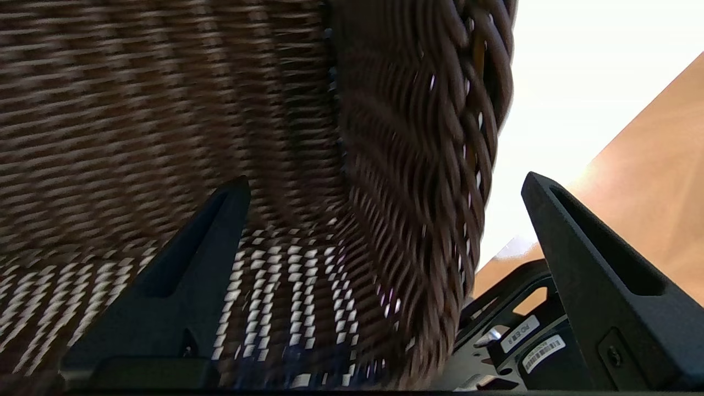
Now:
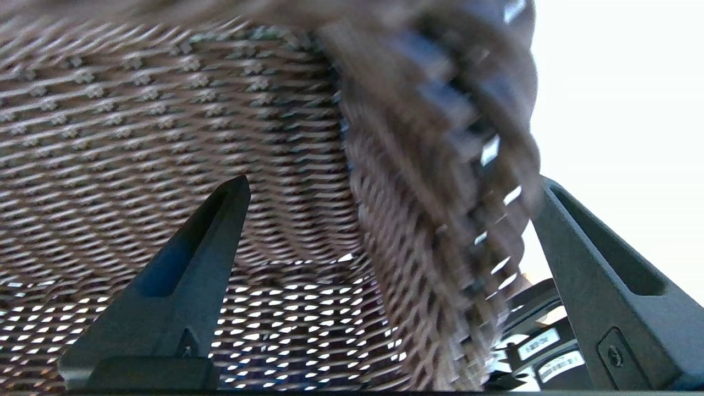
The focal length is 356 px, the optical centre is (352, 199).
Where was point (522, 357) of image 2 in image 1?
[505, 350]
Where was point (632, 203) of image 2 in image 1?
[594, 188]
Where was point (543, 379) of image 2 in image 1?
[528, 370]
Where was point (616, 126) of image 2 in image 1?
[572, 107]
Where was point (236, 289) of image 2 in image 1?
hidden
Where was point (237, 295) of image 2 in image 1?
hidden
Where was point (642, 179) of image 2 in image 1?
[600, 162]
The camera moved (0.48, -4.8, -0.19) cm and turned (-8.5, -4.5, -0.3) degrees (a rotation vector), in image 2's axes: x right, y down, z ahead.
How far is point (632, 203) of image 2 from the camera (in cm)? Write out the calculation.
In image 1: (594, 188)
Lens distortion: small
Without the rotation = (594, 188) rotated by (8.5, 4.5, 0.3) degrees = (642, 134)
Parallax in y = 134 - 203 = -69 px
Pixels from centre = 134 - 199 = -65 px
Depth = (focal length × move down - pixels from centre × move ahead) / parallax = (356 × (-4.8) - (-65) × (-0.19)) / (-69) = (-1708.8 - 12.35) / (-69) = -1721.15 / (-69) = 24.9 cm
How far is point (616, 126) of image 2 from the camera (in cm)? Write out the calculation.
In image 1: (572, 107)
Lens distortion: small
Without the rotation = (572, 107) rotated by (8.5, 4.5, 0.3) degrees = (627, 42)
Parallax in y = 42 - 126 = -84 px
Pixels from centre = 42 - 199 = -157 px
Depth = (focal length × move down - pixels from centre × move ahead) / parallax = (356 × (-4.8) - (-157) × (-0.19)) / (-84) = (-1708.8 - 29.83) / (-84) = -1738.63 / (-84) = 20.7 cm
